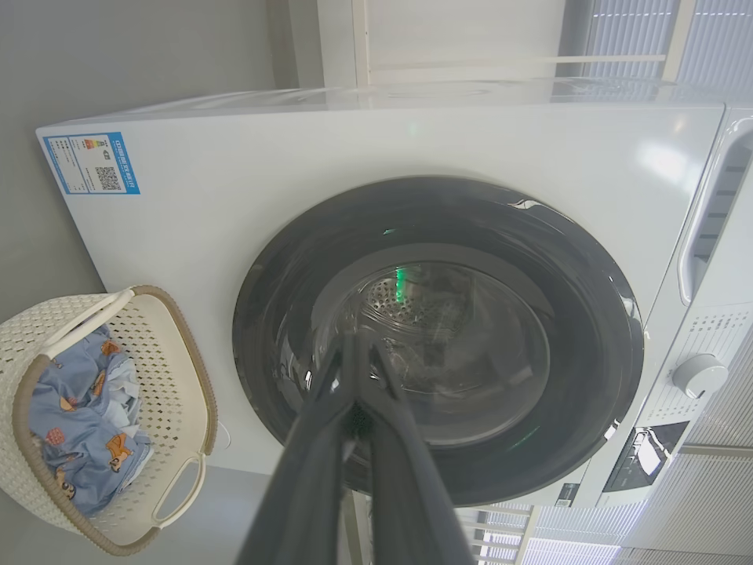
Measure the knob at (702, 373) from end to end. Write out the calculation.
Physical size ≈ 5.0 cm
Edges: (684, 392), (717, 359)
Apparent size = √((717 − 684)² + (392 − 359)²) = 47 px
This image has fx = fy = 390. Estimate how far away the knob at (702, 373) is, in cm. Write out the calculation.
Depth = focal length × physical size / apparent size = 390 × 5.0 / 47 = 41.5 cm
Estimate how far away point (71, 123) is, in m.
0.394
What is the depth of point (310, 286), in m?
0.407
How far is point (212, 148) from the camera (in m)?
0.369
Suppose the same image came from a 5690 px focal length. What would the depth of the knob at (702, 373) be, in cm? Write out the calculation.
Depth = focal length × physical size / apparent size = 5690 × 5.0 / 47 = 605.3 cm
